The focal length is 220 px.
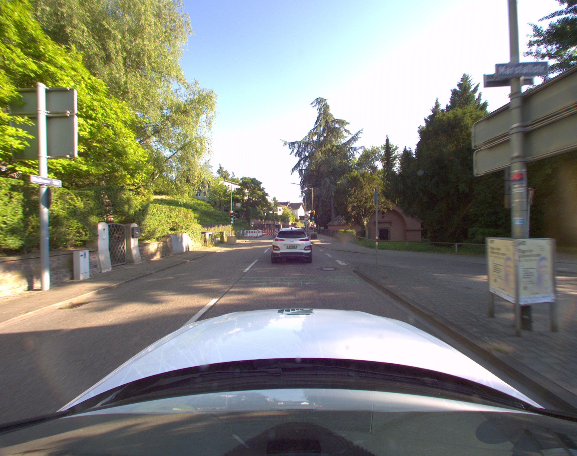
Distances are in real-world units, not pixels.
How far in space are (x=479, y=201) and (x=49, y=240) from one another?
17402mm

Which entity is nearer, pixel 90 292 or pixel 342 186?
pixel 90 292

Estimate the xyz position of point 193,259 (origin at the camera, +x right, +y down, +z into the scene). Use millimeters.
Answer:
(-5448, 1786, 11823)

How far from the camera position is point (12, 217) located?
18.6 ft

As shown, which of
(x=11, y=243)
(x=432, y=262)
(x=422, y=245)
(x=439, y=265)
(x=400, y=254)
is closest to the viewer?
(x=11, y=243)

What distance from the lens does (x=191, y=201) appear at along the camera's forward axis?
4792cm

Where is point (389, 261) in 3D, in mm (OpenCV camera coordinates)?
(4439, 1569, 9915)

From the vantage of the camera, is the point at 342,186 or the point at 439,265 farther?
the point at 342,186

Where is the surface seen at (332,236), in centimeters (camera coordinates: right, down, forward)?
(524, 129, 2871)

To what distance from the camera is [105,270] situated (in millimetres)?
8220

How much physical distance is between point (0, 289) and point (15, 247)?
1.06 meters

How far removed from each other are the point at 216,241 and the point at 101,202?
477 inches

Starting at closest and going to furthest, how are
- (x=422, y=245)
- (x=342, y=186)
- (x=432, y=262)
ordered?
(x=432, y=262) → (x=422, y=245) → (x=342, y=186)

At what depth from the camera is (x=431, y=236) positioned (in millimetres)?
14605

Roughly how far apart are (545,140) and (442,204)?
467 inches

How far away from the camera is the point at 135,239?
10.0m

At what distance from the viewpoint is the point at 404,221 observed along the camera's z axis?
2594 cm

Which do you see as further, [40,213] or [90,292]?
[40,213]

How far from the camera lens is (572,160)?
11090 millimetres

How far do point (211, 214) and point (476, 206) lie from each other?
39.3 m

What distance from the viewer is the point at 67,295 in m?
5.48

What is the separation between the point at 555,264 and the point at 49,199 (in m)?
17.7

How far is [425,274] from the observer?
6.71 metres
